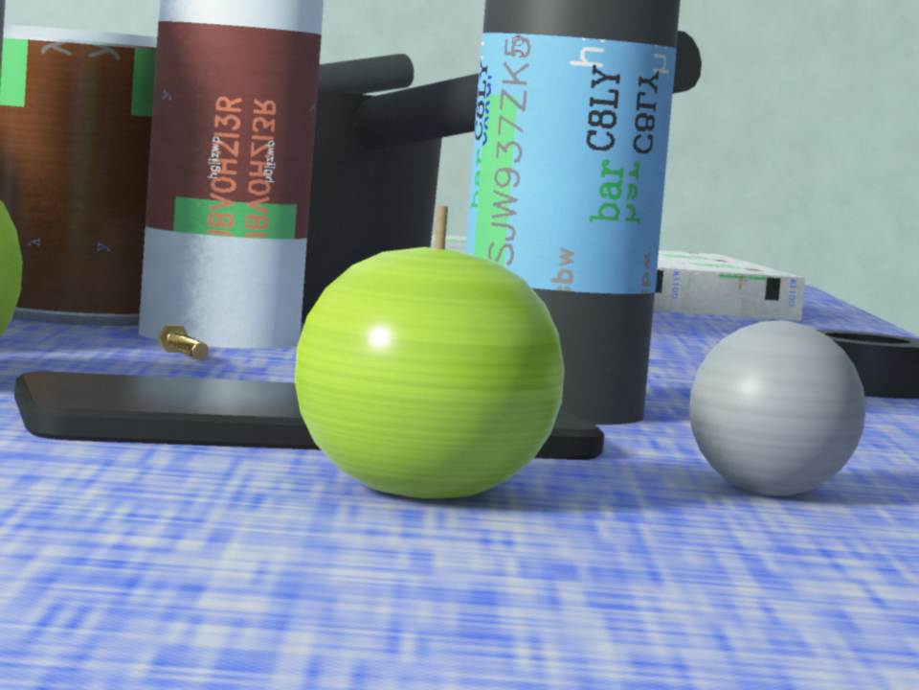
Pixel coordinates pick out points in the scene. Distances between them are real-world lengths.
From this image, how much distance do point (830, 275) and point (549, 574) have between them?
3.858m

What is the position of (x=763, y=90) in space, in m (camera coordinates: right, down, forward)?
(0.578, -0.483, 4.181)

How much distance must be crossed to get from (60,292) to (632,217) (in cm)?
25.8

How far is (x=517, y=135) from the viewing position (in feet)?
2.159

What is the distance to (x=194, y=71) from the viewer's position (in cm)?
78.5

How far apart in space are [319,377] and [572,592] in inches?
3.90

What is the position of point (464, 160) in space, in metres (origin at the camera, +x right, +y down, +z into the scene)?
(0.010, -0.348, 4.151)

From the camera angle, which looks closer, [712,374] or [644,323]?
[712,374]

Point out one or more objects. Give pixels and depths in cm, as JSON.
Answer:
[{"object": "can", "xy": [77, 170], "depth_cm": 81.9}]

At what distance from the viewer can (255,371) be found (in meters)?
0.731

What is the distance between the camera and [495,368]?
489 mm

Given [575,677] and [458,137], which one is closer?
[575,677]

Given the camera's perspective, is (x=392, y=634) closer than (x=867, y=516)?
Yes

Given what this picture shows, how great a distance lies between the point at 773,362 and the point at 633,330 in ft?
0.436

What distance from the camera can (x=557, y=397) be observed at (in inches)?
19.98

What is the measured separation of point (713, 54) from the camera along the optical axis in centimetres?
416.6

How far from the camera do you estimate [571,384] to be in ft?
2.168

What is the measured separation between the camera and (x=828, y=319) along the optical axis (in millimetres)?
1136
